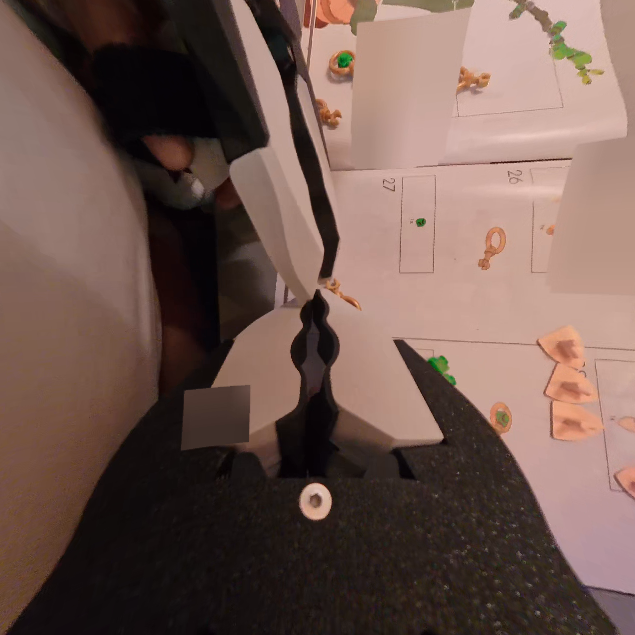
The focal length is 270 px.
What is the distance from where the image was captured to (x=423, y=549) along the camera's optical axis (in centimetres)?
4.4

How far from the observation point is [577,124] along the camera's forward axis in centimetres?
14.3

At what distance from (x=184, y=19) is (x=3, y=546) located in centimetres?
14.0

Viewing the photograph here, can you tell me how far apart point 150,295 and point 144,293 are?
0.010 meters

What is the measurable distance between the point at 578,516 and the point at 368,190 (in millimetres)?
182

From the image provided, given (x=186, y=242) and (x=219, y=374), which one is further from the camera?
(x=186, y=242)

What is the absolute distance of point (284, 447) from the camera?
7.2 centimetres

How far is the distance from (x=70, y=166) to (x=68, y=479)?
10.2 cm

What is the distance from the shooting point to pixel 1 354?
0.223 ft

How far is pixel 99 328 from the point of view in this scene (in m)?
0.099

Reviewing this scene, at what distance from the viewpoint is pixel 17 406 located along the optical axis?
0.071m

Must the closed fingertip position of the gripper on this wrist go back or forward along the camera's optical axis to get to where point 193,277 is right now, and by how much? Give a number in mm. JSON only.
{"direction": "forward", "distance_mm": 20}

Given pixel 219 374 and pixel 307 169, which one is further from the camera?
pixel 307 169

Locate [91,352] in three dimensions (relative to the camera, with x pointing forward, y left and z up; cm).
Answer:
(9.5, 8.1, -1.2)

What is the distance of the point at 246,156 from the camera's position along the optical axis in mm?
78

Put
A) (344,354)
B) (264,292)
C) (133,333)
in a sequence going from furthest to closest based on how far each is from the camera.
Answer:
(264,292) > (133,333) > (344,354)

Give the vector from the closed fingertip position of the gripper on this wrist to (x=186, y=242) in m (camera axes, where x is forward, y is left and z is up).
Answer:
(0.024, 0.081, 0.037)

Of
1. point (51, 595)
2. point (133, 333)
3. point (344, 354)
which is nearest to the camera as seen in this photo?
point (51, 595)

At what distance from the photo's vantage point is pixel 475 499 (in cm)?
5.3

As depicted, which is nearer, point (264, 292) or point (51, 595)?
point (51, 595)

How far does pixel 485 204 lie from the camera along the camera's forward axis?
14.3 cm

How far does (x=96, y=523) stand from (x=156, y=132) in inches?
4.15

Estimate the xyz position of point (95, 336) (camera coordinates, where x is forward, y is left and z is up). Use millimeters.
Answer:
(97, 81, -7)

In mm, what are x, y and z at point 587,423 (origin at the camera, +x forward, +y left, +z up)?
(118, -119, -47)

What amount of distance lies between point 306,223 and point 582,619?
10.5 centimetres

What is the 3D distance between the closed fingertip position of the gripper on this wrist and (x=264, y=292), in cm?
3.3

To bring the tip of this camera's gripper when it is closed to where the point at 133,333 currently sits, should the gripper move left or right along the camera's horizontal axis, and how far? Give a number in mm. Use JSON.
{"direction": "left", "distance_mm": 82}
